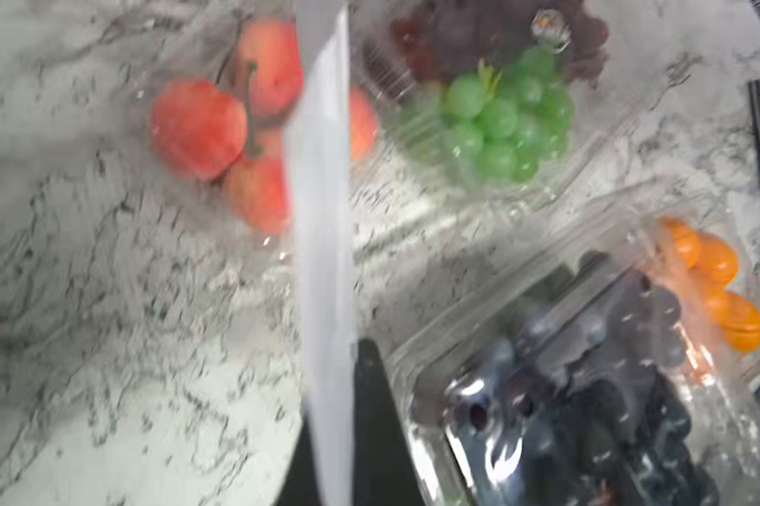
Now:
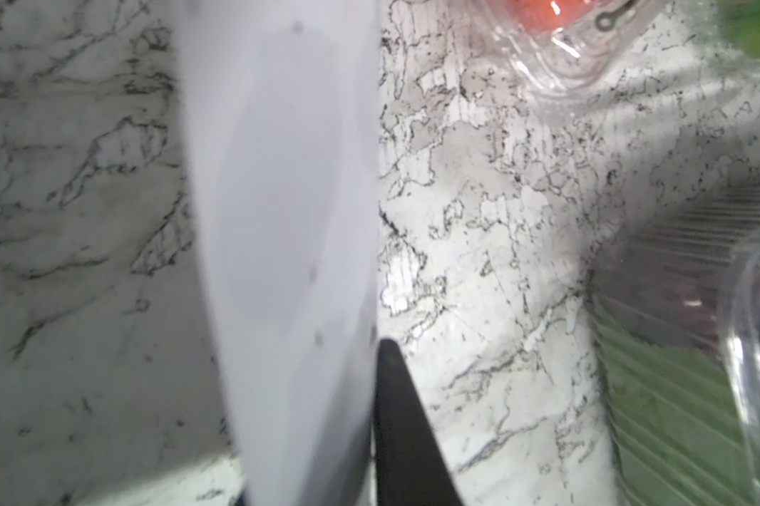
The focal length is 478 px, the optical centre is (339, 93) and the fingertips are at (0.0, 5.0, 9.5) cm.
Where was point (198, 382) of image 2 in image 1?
out of view
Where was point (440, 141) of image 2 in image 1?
[229, 325]
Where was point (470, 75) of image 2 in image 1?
[247, 268]
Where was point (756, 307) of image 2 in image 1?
[402, 401]
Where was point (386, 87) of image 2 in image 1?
[180, 298]
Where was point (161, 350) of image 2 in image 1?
out of view
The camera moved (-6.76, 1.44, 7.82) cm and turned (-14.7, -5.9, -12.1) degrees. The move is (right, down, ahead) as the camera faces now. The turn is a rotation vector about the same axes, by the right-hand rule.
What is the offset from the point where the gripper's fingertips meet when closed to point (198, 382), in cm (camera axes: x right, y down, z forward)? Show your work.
Match in image 1: out of view, so can't triangulate
Depth ≈ 11.4 cm
Right of the camera ≈ -3.4 cm
Down from the camera ≈ 6.5 cm
Offset = (right, down, depth) − fingertips = (-3.4, 6.5, 11.4) − (0.0, 5.0, 9.5) = (-3.4, 1.5, 1.9) cm
Between the fingers? no
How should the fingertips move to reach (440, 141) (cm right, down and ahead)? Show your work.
Match in image 1: (229, 325)
Lens distortion: small
Corrected for the turn = (229, 325) rotated by (14.7, 5.9, 12.1) degrees = (257, 165)
Shift in x = 257 − 440 = -183 px
Pixels from centre = 257 − 339 = -82 px
Depth = (focal length × move right − pixels from centre × move ahead) ÷ shift = (478 × (-6.76) − (-82) × 7.82) ÷ (-183) = (-3231.28 − (-641.24)) ÷ (-183) = -2590.04 ÷ (-183) = 14.2 cm
Right of the camera = (x − centre x) × depth ÷ focal length = (440 − 339) × 14.2 ÷ 478 = 3.0 cm
Down from the camera = (y − centre y) × depth ÷ focal length = (141 − 93) × 14.2 ÷ 478 = 1.4 cm
Offset = (right, down, depth) − fingertips = (3.0, 1.4, 14.2) − (0.0, 5.0, 9.5) = (3.0, -3.6, 4.7) cm
Between the fingers? no
